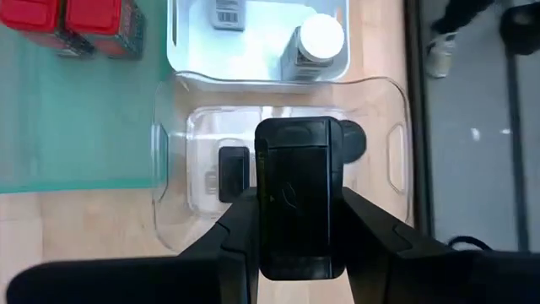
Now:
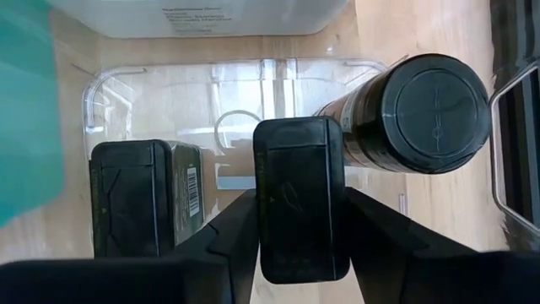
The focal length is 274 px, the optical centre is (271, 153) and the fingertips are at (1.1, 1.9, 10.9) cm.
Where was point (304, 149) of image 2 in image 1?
[305, 149]
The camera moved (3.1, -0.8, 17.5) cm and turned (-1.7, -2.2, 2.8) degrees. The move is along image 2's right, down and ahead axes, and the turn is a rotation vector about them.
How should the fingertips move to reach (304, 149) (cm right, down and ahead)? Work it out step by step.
Match in image 1: (305, 149)
Lens distortion: small, but the shift is too small to rely on once the turn is undone
Estimated depth: about 9.5 cm
Right of the camera = (x - centre x) * depth / focal length = (304 - 271) * 9.5 / 274 = 1.1 cm
Down from the camera = (y - centre y) * depth / focal length = (149 - 153) * 9.5 / 274 = -0.1 cm
Offset = (right, down, depth) - fingertips = (1.1, -0.1, 9.5) - (1.1, 1.9, 10.9) = (0.0, -2.0, -1.4) cm
If I closed now, would that point be between the fingertips? no
